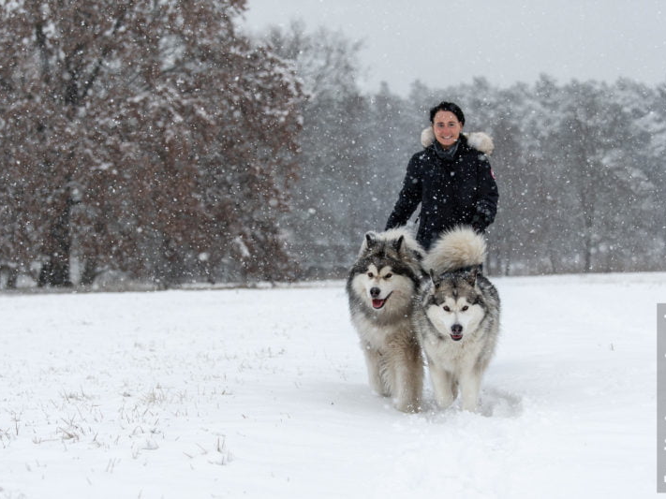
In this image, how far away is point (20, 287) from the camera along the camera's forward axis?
22118 millimetres

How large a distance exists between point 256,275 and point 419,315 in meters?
18.9

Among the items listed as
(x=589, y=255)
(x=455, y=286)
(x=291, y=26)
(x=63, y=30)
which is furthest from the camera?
(x=589, y=255)

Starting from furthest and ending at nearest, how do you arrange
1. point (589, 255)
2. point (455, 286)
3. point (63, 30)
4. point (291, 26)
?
point (589, 255) > point (291, 26) > point (63, 30) > point (455, 286)

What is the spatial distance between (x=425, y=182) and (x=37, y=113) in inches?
671

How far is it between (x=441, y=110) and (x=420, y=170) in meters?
0.58

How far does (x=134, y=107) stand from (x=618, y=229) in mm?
31034

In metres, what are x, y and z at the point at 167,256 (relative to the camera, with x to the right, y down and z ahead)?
(-5.83, 0.26, 23.84)

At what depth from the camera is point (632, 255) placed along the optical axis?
42.0 meters

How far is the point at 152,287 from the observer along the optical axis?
21.5m

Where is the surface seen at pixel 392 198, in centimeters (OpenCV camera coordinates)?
(357, -311, 4097)

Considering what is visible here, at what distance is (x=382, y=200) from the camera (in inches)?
1623

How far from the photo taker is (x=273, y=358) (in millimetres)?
8945

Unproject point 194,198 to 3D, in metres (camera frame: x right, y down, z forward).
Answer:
(-4.33, -1.58, 21.18)

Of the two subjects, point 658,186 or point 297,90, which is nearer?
point 297,90

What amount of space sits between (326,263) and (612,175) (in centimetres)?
1752

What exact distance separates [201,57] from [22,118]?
243 inches

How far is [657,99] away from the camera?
149 ft

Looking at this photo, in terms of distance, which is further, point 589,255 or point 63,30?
point 589,255

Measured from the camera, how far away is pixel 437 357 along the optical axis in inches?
209

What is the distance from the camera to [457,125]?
5.84 m

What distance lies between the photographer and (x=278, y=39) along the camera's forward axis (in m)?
33.4

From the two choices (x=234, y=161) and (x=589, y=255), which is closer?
(x=234, y=161)
